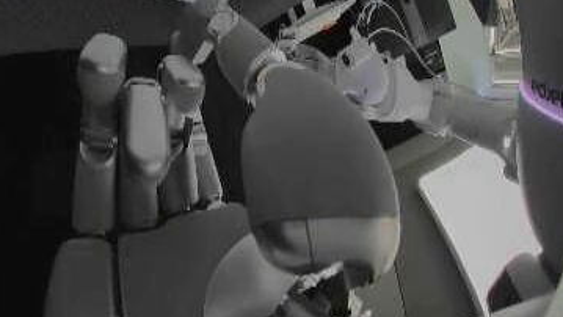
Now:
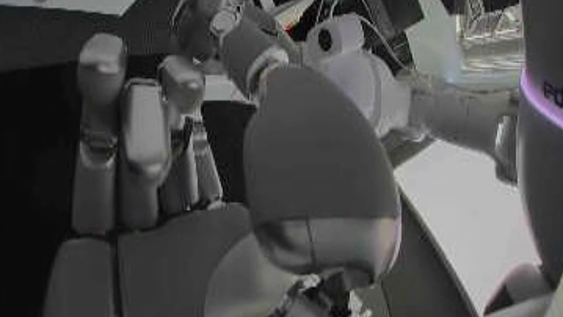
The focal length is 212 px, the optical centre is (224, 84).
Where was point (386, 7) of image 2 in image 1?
[421, 15]
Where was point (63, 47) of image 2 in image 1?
[162, 33]
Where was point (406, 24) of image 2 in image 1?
[440, 32]
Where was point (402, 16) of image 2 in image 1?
[436, 24]
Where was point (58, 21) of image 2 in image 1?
[171, 11]
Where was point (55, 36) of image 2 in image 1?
[162, 24]
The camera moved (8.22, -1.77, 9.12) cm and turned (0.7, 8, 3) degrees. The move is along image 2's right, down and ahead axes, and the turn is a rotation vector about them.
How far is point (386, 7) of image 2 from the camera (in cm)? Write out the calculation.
Same point in image 1: (421, 15)
Lens distortion: too large to triangulate
Depth ≈ 91.8 cm
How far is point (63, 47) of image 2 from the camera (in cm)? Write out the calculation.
Same point in image 1: (162, 33)
Lens distortion: too large to triangulate
Depth ≈ 27.9 cm
